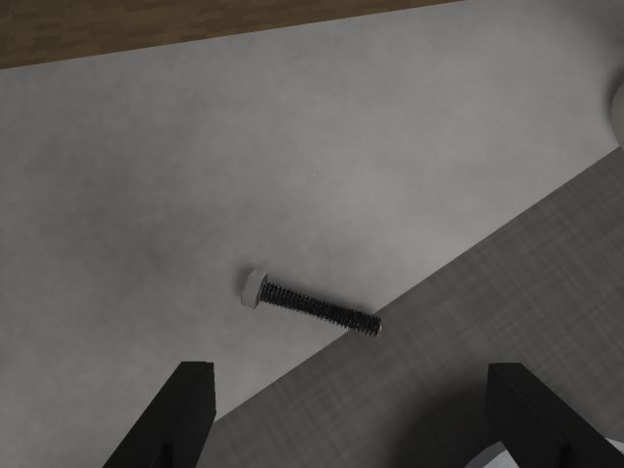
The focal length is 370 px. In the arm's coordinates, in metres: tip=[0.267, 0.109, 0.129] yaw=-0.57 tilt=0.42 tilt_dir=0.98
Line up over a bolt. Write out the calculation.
Bolt: at (289, 299)
Where the gripper would land: (333, 361)
Offset right in the image ~ -0.025 m
Offset up in the image ~ 0.033 m
Image right, in the arm's axes = (cos(yaw), sin(yaw)) = (cos(-0.57), sin(-0.57)) = (0.842, -0.540)
Image up, in the arm's axes = (-sin(yaw), cos(yaw)) = (0.540, 0.842)
Move = offset right * image right + offset up * image up = -0.025 * (0.842, -0.540) + 0.033 * (0.540, 0.842) = (-0.003, 0.041) m
Goal = tip + move = (0.267, 0.109) + (-0.003, 0.041) = (0.264, 0.150) m
Distance to move = sqrt((-0.003)**2 + 0.041**2) = 0.041 m
Already lined up (within 0.02 m)? 0.041 >= 0.02, so no
